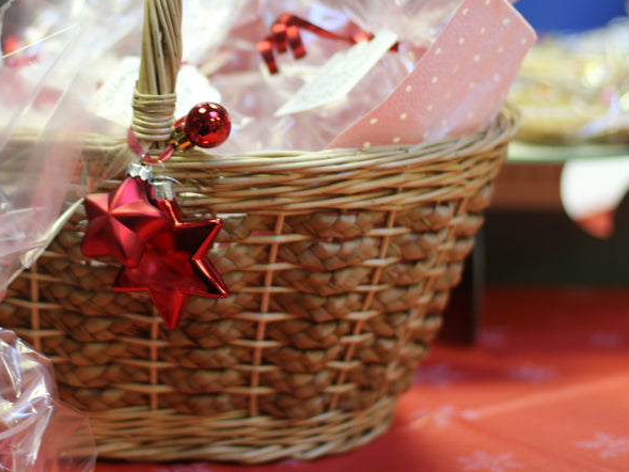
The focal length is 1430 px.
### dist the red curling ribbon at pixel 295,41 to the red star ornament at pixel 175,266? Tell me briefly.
Best guess: 183 millimeters.

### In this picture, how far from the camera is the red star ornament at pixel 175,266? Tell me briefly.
Somewhere near 718 millimeters.

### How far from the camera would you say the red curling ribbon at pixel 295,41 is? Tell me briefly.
Looks like 833 millimeters.

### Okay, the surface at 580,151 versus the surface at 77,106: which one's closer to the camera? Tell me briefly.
Looks like the surface at 77,106.

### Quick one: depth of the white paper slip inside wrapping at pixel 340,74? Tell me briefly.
Depth: 794 millimeters.

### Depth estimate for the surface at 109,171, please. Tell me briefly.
The depth is 738 millimeters.

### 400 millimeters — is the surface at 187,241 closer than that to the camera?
No.

